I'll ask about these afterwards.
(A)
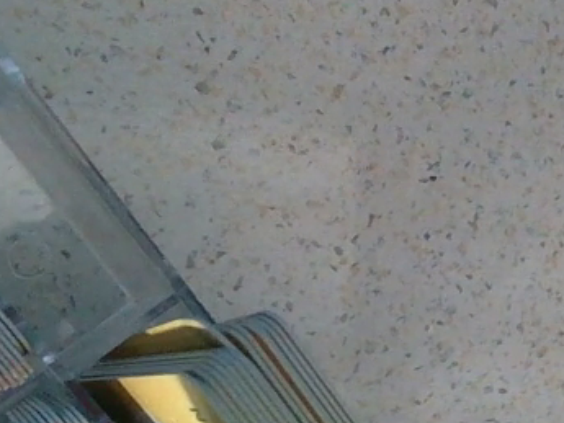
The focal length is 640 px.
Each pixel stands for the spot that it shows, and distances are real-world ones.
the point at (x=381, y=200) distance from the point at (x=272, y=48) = 2.4 inches.
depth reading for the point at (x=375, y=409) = 8.3 inches.
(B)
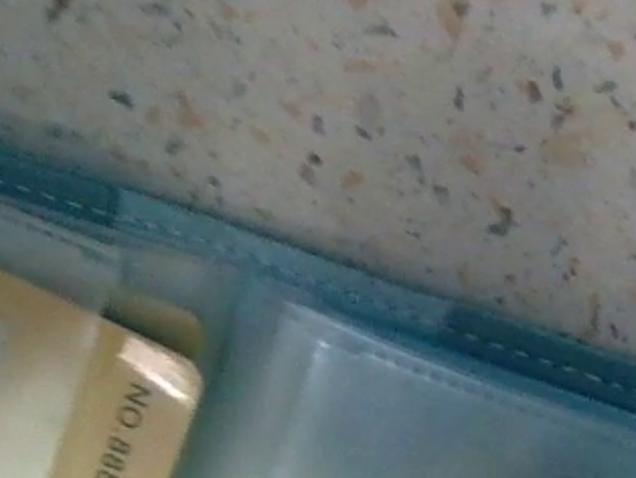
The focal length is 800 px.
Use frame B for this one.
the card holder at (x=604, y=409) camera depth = 3.7 inches.
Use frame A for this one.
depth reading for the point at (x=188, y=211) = 7.8 inches.
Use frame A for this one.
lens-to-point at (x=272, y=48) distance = 8.3 inches.
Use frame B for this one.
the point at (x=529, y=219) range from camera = 3.8 inches.
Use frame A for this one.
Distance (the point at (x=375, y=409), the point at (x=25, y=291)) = 4.5 inches.
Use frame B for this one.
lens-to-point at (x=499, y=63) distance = 3.7 inches.
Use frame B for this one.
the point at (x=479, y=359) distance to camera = 3.8 inches.
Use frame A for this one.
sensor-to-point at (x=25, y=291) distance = 7.3 inches.
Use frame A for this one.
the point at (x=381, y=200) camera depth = 8.5 inches.
